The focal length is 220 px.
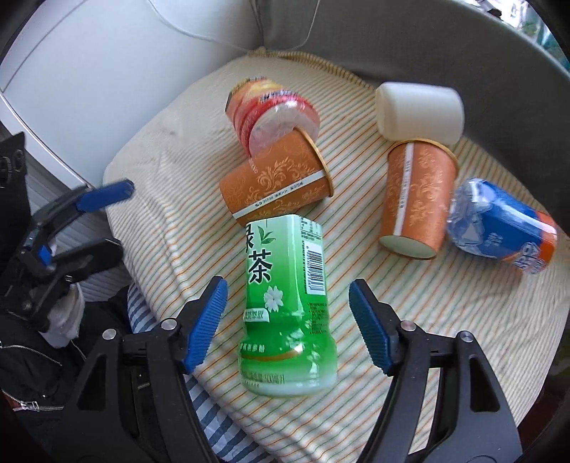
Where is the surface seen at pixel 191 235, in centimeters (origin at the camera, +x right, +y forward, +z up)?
(-10.3, 22.3, -1.2)

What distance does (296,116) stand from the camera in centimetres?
18.6

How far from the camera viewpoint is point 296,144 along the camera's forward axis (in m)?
0.162

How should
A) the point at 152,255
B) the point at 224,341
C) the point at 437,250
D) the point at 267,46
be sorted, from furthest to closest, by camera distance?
the point at 267,46 → the point at 152,255 → the point at 224,341 → the point at 437,250

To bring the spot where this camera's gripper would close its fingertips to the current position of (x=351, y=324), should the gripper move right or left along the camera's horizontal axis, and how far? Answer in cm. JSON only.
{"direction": "right", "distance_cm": 5.1}

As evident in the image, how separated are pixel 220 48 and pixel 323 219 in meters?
0.526

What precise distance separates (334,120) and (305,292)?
22.9 cm

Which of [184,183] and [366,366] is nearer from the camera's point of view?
[366,366]

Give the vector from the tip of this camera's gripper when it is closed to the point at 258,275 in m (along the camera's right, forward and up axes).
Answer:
(-0.018, 0.003, 0.005)

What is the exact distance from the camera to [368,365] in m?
0.138

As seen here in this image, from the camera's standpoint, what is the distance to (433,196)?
0.132 m

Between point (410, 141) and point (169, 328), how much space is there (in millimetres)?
201

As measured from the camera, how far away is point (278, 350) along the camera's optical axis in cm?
10.4

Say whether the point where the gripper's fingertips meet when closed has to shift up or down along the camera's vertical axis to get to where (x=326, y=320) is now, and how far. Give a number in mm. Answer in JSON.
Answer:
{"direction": "down", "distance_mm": 24}

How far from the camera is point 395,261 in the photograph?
0.568 feet

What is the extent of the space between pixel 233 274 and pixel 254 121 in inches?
5.51

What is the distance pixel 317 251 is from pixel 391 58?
33.8 centimetres

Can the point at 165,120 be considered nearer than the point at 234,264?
No

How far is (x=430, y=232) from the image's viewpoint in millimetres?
129

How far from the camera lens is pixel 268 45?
0.414 metres

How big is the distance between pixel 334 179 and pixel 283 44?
1.345 ft

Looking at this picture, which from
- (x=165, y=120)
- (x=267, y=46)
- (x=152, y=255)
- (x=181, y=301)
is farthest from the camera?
(x=267, y=46)

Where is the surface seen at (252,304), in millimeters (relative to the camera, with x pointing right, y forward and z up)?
(-20, 125, -48)

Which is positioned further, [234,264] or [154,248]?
[154,248]

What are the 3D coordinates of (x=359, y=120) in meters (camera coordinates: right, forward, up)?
(0.097, 0.254, 0.138)

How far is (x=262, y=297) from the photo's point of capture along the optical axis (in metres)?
0.125

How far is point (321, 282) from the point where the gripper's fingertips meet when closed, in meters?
0.023
